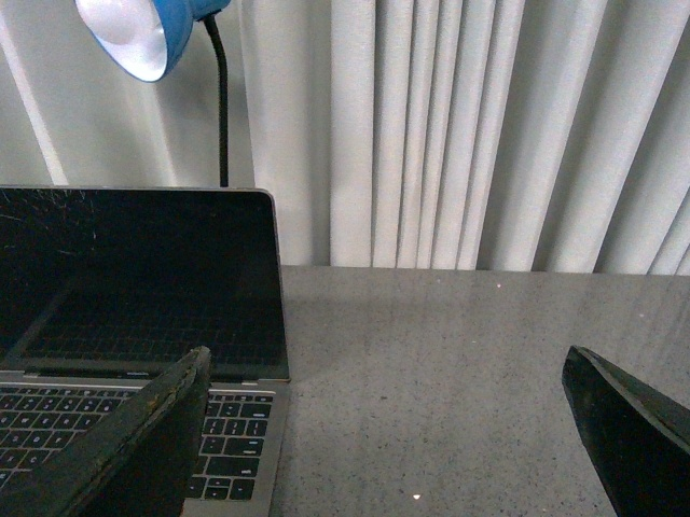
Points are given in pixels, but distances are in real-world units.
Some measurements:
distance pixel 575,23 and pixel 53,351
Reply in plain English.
approx 62.1 centimetres

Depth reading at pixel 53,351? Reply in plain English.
I'd say 40.8 centimetres.

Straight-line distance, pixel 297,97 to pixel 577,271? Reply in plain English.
Approximately 45.7 centimetres.

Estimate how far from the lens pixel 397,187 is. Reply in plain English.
54.6 centimetres or so.

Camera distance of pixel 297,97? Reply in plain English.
50.3 centimetres, roughly.

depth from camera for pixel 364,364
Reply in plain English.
45.0 centimetres from the camera.

